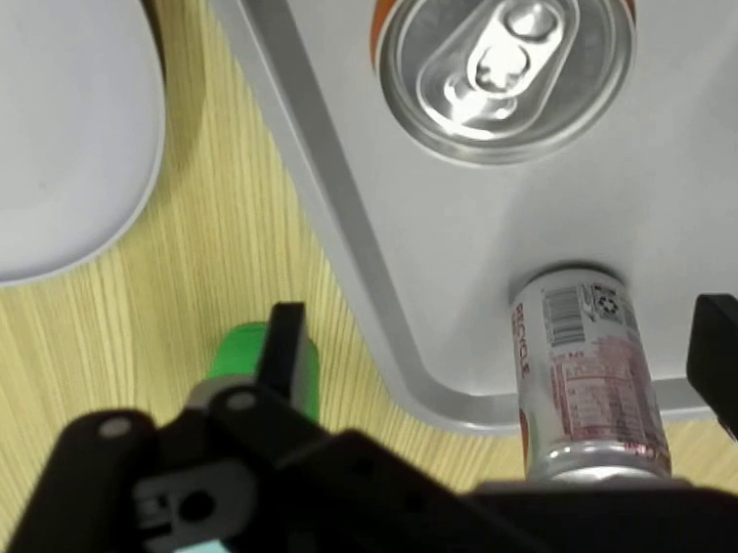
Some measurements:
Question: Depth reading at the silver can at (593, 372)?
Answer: 29.1 cm.

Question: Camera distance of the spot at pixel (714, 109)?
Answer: 27.0 cm.

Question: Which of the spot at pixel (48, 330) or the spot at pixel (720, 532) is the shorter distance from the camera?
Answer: The spot at pixel (720, 532).

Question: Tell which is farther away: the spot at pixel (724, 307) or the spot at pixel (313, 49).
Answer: The spot at pixel (313, 49).

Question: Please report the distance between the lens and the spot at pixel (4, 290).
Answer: 38.1 cm.

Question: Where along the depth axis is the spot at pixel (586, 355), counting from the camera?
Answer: 29.6 cm.

